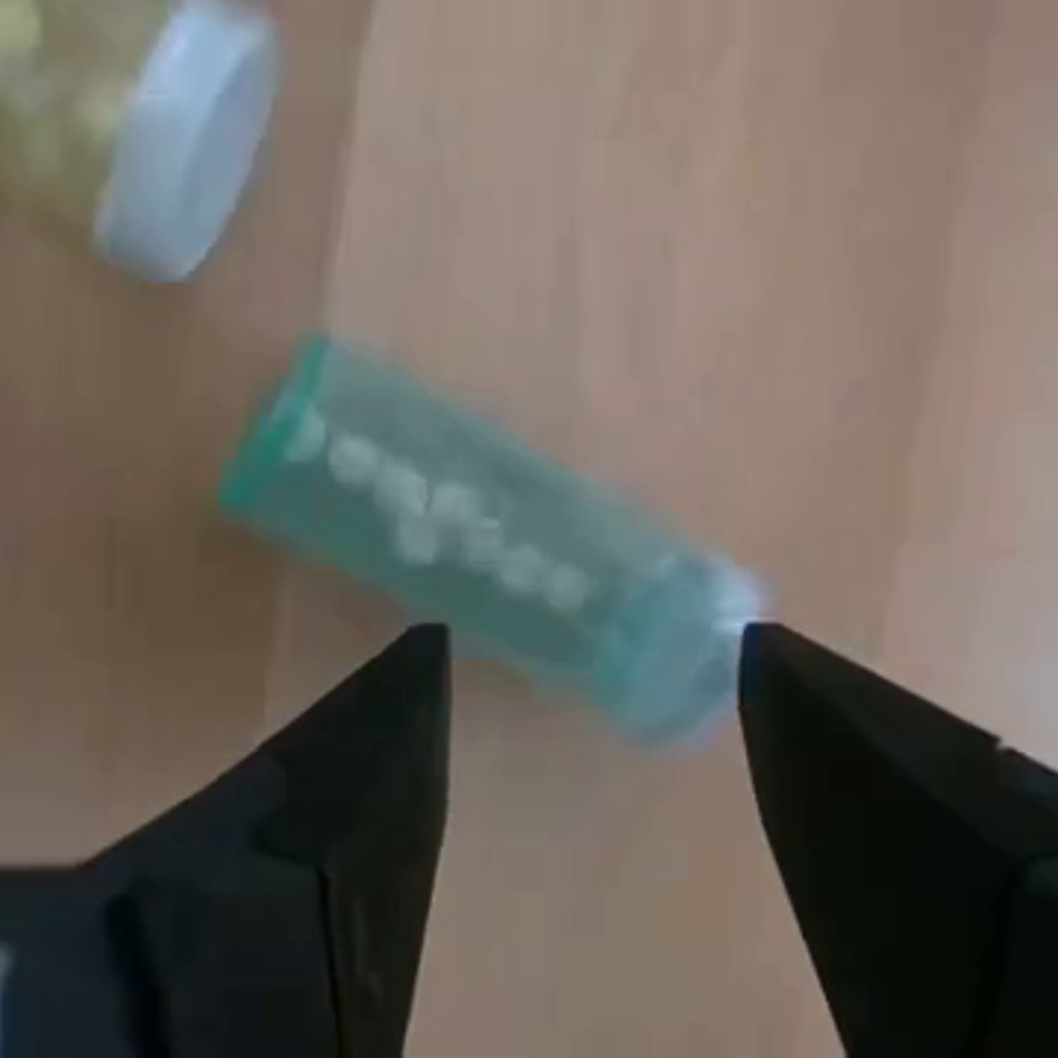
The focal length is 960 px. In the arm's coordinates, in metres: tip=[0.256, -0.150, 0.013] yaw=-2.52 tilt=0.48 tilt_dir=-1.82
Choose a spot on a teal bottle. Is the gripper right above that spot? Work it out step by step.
Teal bottle: at (486, 568)
Where the gripper would land: (561, 679)
Offset right in the image: about -0.010 m
Offset up in the image: about 0.013 m
Image right, in the arm's axes = (cos(yaw), sin(yaw)) = (cos(-2.52), sin(-2.52)) = (-0.813, -0.582)
Image up, in the arm's axes = (-sin(yaw), cos(yaw)) = (0.582, -0.813)
Move = offset right * image right + offset up * image up = -0.010 * (-0.813, -0.582) + 0.013 * (0.582, -0.813) = (0.016, -0.005) m
New position = tip + move = (0.256, -0.150) + (0.016, -0.005) = (0.272, -0.155) m
Length of the move = sqrt(0.016^2 + (-0.005)^2) = 0.017 m
Lined up (within 0.02 m)? 0.017 < 0.02, so yes
